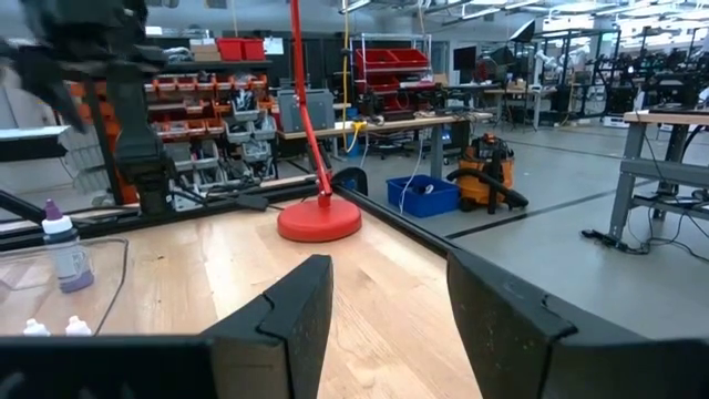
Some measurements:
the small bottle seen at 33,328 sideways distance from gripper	left: 30.4 centimeters
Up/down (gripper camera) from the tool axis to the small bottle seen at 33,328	down
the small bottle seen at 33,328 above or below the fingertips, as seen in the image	below
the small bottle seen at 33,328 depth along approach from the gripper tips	16.2 centimeters
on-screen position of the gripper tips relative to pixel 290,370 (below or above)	above
